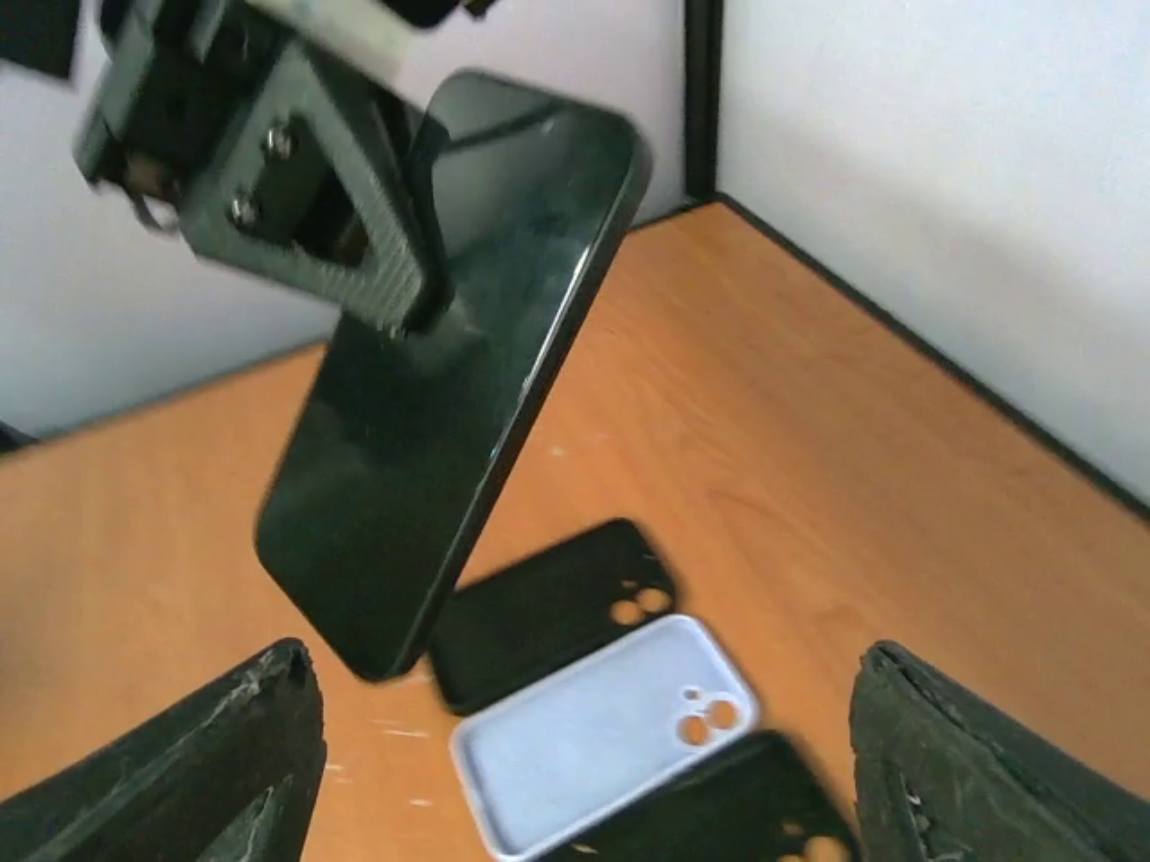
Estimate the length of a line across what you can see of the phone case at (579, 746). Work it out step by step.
Real size ≈ 15.5 cm
Opposite edges: (470, 804), (733, 667)
Size in pixels = √((733 − 470)² + (804 − 667)²) = 297 px
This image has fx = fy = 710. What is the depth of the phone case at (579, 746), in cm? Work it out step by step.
Distance from the camera = focal length × real size / size in pixels = 710 × 15.5 / 297 = 37.1 cm
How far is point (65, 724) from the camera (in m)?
0.405
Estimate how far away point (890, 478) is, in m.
0.470
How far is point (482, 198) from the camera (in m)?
0.165
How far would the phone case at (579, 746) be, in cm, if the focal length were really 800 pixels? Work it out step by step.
Distance from the camera = focal length × real size / size in pixels = 800 × 15.5 / 297 = 41.8 cm
